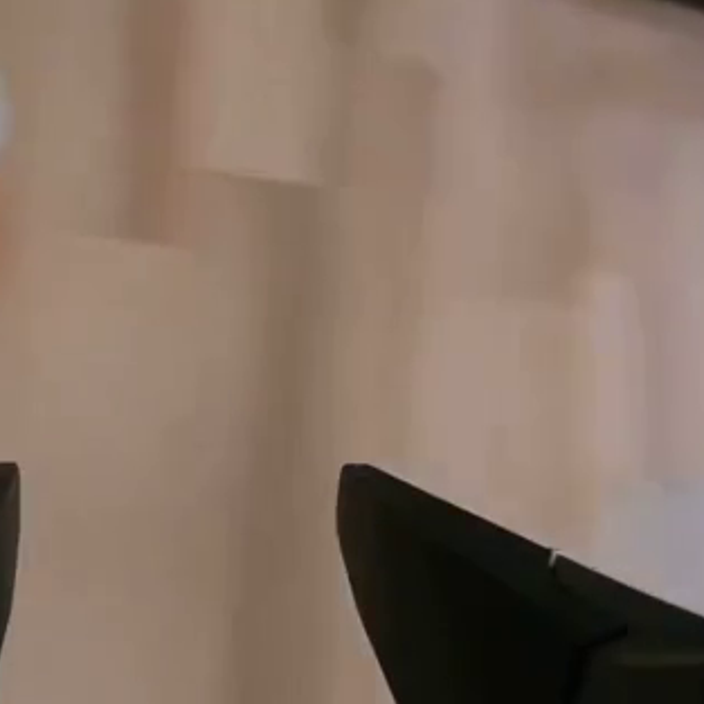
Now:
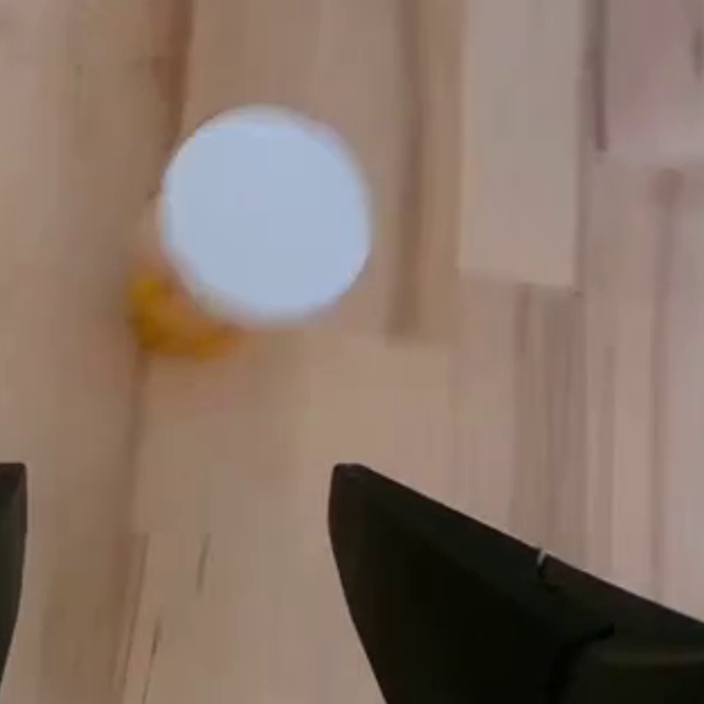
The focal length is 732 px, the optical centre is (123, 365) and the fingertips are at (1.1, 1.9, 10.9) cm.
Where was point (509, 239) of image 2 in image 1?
[251, 138]
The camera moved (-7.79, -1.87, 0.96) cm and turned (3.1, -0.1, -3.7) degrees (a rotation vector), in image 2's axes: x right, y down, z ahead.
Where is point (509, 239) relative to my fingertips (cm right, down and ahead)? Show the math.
In image 1: (251, 138)
Lens distortion: small
Corrected for the turn = (251, 138) rotated by (-3.1, 0.1, 3.7) degrees = (263, 189)
Shift in x = 263 - 509 = -246 px
Pixels from centre = 263 - 123 = 140 px
Depth = (focal length * move right - pixels from centre * move ahead) / shift = (732 * (-7.79) - 140 * 0.96) / (-246) = (-5702.28 - 134.4) / (-246) = -5836.68 / (-246) = 23.7 cm
Right of the camera = (x - centre x) * depth / focal length = (509 - 123) * 23.7 / 732 = 12.5 cm
Down from the camera = (y - centre y) * depth / focal length = (239 - 365) * 23.7 / 732 = -4.1 cm
Offset = (right, down, depth) - fingertips = (12.5, -4.1, 23.7) - (1.1, 1.9, 10.9) = (11.4, -6.0, 12.8) cm
If I closed now, would that point be between the fingertips? no
